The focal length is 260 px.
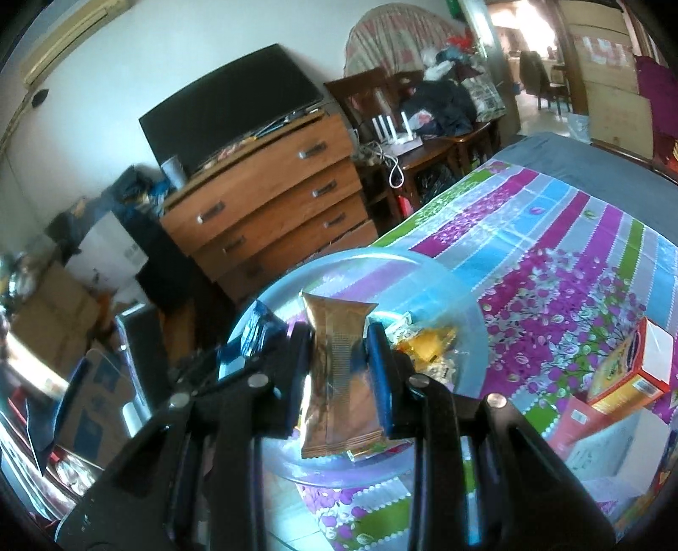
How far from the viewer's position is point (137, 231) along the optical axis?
2.753ft

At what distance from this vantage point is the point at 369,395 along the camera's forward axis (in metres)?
0.106

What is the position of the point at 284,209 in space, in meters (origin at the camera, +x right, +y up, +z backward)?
(-0.199, 0.242, -1.011)

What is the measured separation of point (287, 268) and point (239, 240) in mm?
296

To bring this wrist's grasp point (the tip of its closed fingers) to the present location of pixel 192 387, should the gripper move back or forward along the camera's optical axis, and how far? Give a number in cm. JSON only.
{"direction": "forward", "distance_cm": 6.9}

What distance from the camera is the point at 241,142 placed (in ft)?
3.088

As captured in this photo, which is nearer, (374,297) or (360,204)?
(374,297)

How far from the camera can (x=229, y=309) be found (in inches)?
45.89

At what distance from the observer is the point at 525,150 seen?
0.690 metres

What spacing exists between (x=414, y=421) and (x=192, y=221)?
95.2 centimetres

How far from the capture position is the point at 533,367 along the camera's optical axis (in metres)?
0.274

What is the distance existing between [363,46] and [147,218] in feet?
5.152

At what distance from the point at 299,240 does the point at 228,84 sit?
886mm

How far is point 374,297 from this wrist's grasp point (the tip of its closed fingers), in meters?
0.369

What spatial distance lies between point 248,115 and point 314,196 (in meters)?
0.519

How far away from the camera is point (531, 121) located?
79.99 inches

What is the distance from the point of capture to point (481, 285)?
1.360 feet

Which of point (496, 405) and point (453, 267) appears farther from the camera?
point (453, 267)

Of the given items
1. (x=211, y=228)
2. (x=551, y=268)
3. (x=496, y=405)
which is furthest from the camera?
(x=211, y=228)

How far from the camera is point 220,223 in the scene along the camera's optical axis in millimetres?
877

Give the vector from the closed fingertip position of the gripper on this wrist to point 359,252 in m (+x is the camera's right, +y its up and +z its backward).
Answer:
(0.040, 0.064, -0.286)

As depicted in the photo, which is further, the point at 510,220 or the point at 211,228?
the point at 211,228

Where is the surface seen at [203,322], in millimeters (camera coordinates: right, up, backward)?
(-580, -233, -1031)

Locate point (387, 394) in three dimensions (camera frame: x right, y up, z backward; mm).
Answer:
(17, -40, -75)

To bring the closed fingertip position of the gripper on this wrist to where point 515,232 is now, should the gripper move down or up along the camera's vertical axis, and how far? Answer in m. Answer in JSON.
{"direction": "up", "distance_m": 0.118}

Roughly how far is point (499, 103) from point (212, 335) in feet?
7.467

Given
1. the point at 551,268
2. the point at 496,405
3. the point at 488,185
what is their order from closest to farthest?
1. the point at 496,405
2. the point at 551,268
3. the point at 488,185
